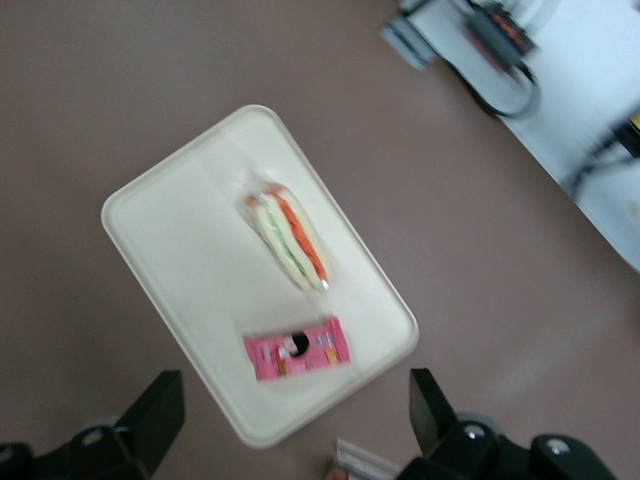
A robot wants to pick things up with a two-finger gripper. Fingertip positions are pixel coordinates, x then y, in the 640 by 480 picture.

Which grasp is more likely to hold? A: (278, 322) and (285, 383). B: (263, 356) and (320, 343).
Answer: A

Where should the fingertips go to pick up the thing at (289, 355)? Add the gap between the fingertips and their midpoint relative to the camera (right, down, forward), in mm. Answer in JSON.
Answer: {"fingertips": [[291, 322], [304, 375]], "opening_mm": 70, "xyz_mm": [-34, 137, 489]}

